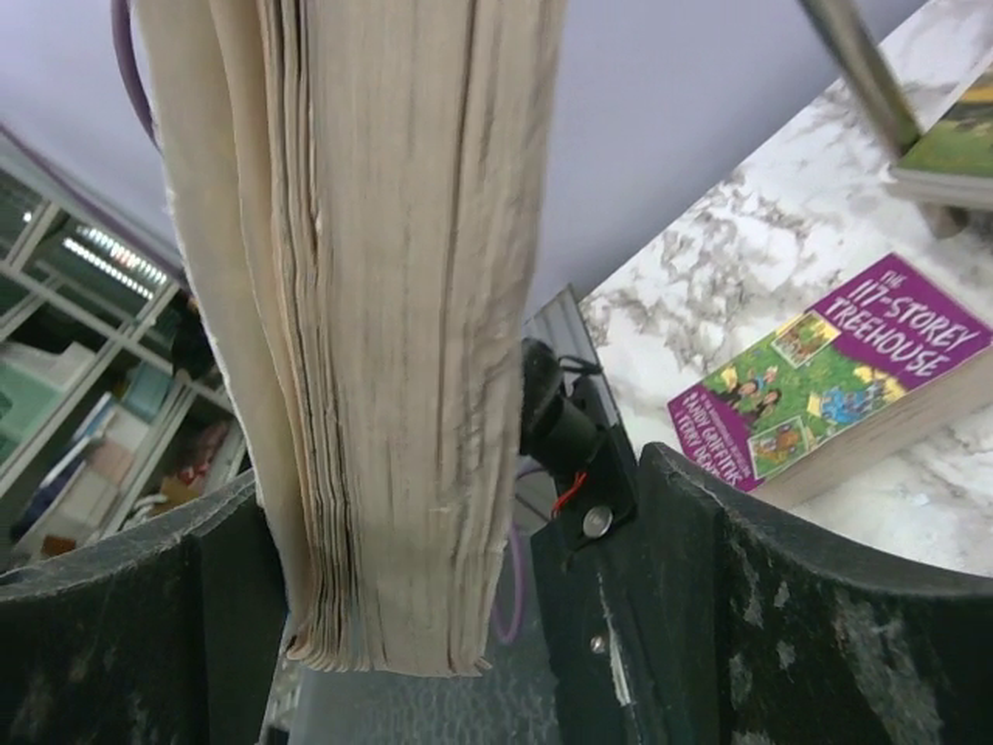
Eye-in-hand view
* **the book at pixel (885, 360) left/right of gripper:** Right.
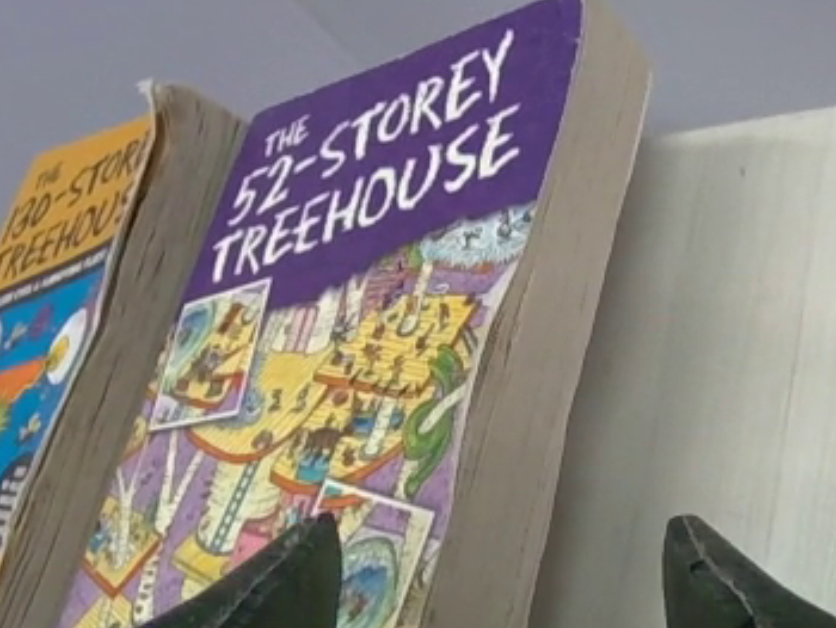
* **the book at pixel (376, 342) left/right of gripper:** Left.
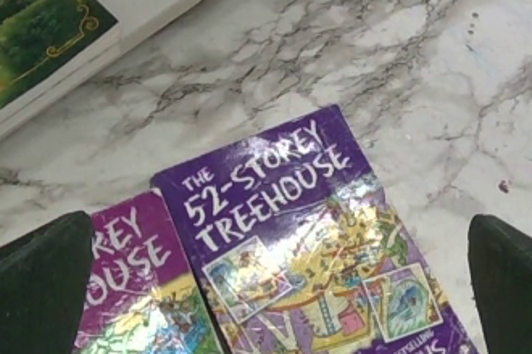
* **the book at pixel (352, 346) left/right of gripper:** Right.
